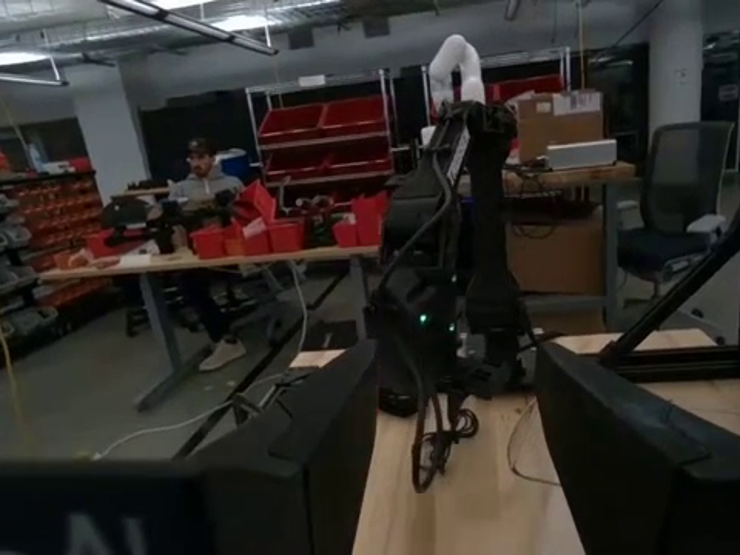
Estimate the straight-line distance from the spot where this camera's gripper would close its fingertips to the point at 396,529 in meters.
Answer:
0.485

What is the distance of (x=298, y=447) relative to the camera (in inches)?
2.46

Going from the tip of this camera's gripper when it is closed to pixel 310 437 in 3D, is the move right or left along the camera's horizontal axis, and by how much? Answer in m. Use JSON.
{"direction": "left", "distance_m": 0.029}

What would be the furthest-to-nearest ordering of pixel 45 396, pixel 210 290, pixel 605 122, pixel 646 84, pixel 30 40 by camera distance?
pixel 30 40 → pixel 646 84 → pixel 210 290 → pixel 45 396 → pixel 605 122

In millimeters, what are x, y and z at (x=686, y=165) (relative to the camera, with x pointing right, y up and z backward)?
(1676, 594, -2476)

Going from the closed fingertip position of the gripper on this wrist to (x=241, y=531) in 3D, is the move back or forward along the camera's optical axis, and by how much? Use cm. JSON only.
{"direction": "back", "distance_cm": 6.7}

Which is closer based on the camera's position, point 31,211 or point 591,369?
point 591,369

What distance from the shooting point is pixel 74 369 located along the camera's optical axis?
3451mm

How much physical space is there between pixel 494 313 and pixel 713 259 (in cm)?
31.6

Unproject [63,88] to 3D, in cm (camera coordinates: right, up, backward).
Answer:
(-299.0, 185.8, -522.4)

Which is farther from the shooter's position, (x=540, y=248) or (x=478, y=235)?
(x=540, y=248)

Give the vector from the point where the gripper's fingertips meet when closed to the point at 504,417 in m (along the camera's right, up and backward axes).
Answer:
(0.170, -0.177, -0.580)

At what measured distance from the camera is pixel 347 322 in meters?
3.303

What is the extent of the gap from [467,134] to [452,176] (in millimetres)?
85

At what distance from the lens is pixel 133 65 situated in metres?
5.250

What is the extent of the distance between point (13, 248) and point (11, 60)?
233.8 centimetres

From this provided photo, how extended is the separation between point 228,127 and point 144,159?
977mm

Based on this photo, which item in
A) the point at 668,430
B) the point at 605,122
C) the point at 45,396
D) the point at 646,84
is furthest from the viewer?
the point at 646,84

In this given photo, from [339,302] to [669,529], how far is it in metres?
3.690

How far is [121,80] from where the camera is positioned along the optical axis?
16.934 feet

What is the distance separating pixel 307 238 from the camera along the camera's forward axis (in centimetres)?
235.2

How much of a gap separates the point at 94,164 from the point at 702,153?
17.580 ft

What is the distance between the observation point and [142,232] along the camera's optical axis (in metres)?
2.730

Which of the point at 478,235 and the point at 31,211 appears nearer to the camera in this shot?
the point at 478,235

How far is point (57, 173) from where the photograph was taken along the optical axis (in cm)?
441.6

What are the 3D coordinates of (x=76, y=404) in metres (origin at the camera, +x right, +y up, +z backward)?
(-1.621, -0.709, -2.931)

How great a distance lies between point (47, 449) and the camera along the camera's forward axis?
8.230 ft
